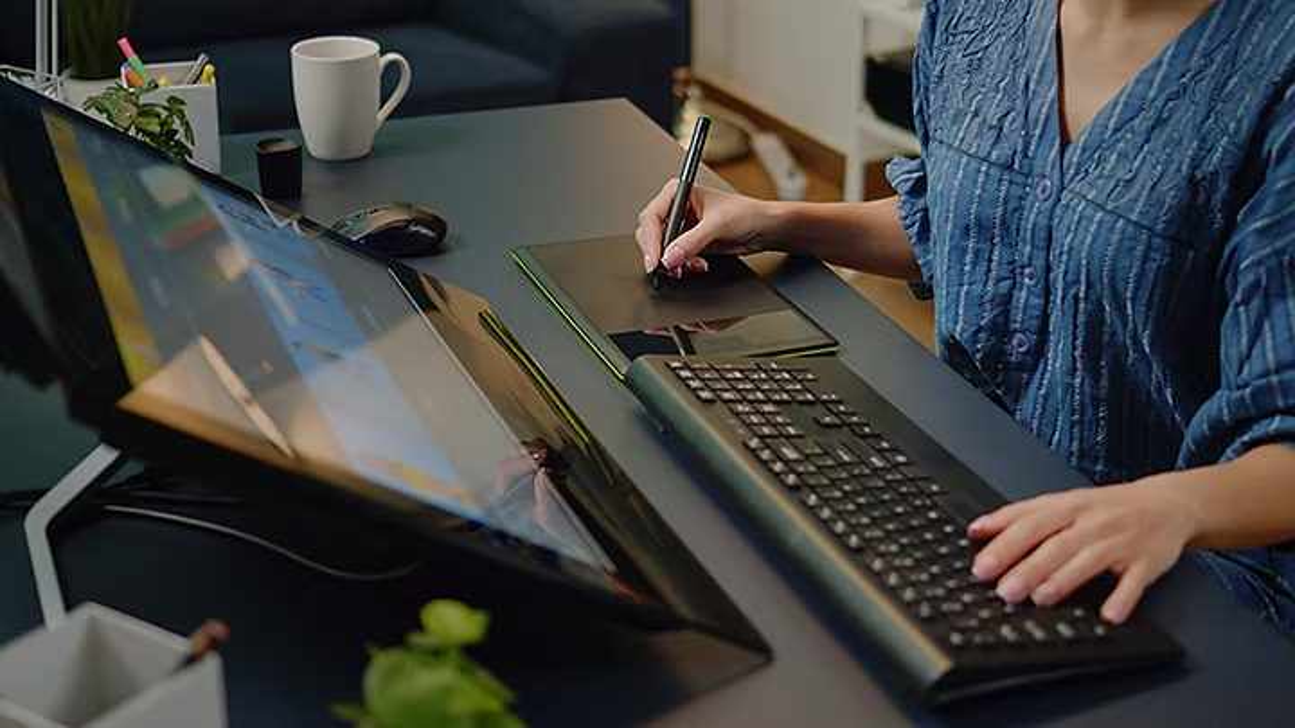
Question: Does the white ceramic mug located at <342, 94> surpass 0.06 m in width? Return JSON.
Answer: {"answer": true}

Question: hey which is further back, the graphics tablet located at <668, 308> or the white ceramic mug located at <342, 94>
Return JSON.
Answer: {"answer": "white ceramic mug"}

Question: Find the distance between the black keyboard located at <880, 523> and the camera. (in m) Return JSON.
Answer: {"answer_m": 1.14}

Question: Any idea how wide the stylus pen located at <682, 193> is, in m? Return JSON.
Answer: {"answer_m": 0.01}

Question: Which object lies further away from the lens, the monitor stand located at <51, 513> or the stylus pen located at <682, 193>? Return JSON.
Answer: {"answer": "stylus pen"}

